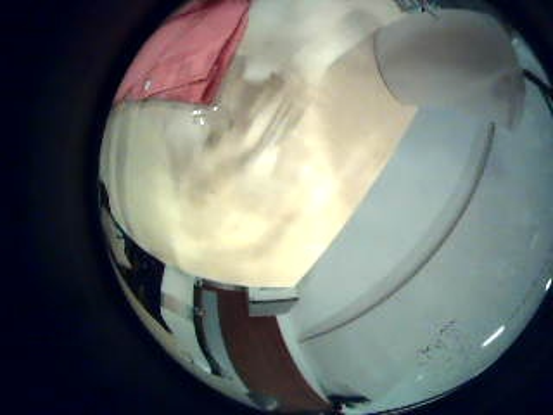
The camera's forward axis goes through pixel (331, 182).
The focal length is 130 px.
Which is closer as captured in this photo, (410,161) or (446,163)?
(446,163)

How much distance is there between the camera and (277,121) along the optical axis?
14.1 cm

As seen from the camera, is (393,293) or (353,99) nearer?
(353,99)

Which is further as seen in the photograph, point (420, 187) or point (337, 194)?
point (420, 187)

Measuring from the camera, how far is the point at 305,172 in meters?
0.187

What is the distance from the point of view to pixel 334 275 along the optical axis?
28.81 inches

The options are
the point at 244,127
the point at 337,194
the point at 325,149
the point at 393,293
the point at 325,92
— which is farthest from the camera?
the point at 393,293

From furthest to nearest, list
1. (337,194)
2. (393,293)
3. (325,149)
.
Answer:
(393,293), (337,194), (325,149)

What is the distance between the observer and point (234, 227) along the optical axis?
170 millimetres

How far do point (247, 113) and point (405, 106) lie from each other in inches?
10.67

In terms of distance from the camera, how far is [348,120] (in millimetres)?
180

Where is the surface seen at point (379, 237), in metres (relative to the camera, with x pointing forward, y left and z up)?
(0.625, -0.248, -0.289)

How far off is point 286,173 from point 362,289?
0.766 meters

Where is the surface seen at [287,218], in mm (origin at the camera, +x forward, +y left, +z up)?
(209, 75, -61)

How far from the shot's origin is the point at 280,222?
0.675ft

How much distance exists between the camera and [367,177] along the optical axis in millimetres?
248

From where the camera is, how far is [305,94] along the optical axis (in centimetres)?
14.0

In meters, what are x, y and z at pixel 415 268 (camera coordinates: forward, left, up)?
(0.450, -0.378, -0.389)

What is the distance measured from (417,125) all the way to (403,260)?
0.723 meters

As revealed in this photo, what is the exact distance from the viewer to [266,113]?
131 mm

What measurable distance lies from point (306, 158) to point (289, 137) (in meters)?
0.038

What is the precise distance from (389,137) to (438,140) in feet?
1.771

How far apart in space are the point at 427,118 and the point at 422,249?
69.1cm
